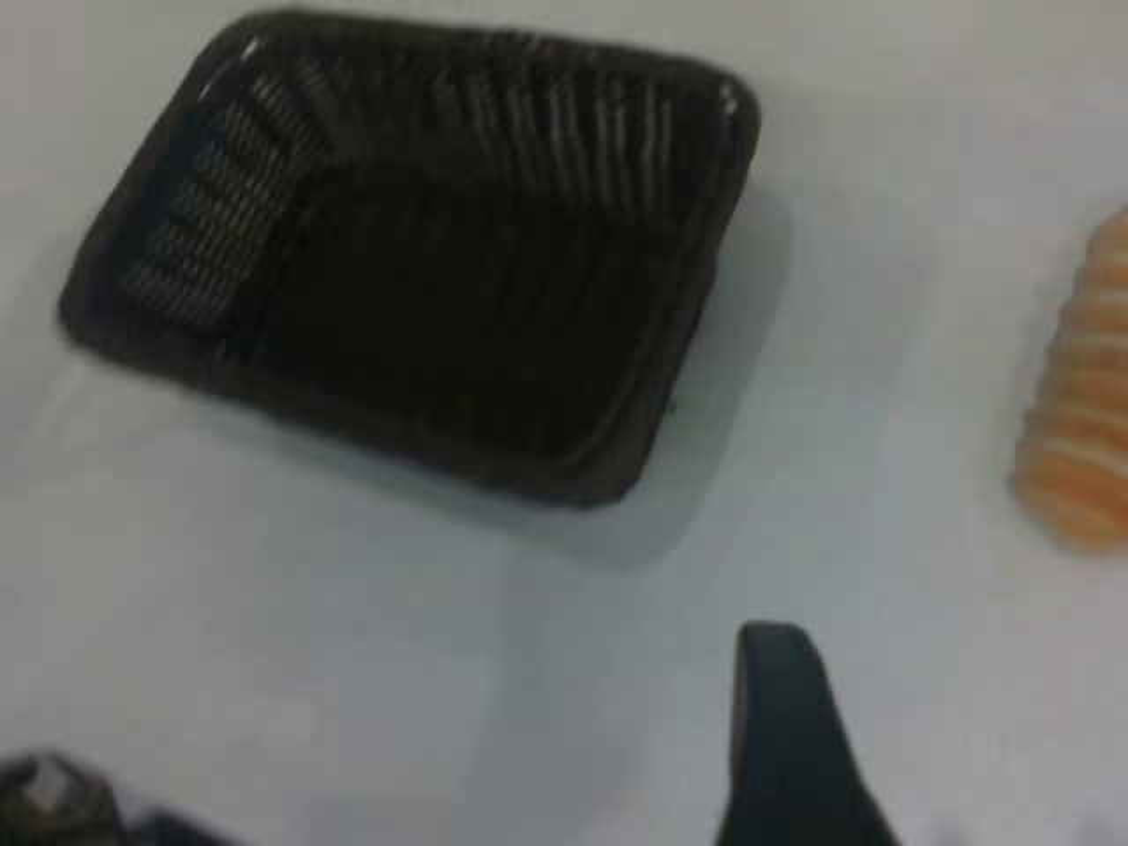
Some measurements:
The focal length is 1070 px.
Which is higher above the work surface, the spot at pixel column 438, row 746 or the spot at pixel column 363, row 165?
It's the spot at pixel column 363, row 165.

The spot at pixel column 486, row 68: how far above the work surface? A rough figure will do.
Its height is 0.10 metres.

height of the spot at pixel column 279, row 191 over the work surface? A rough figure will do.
Its height is 0.04 metres.

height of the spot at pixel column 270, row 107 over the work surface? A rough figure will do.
Its height is 0.08 metres.

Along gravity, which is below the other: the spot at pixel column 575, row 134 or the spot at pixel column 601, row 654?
It's the spot at pixel column 601, row 654.

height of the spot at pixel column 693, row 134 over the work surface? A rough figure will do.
It's 0.08 metres up.

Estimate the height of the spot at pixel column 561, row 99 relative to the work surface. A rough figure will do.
It's 0.08 metres up.

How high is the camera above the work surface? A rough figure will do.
It's 0.45 metres up.

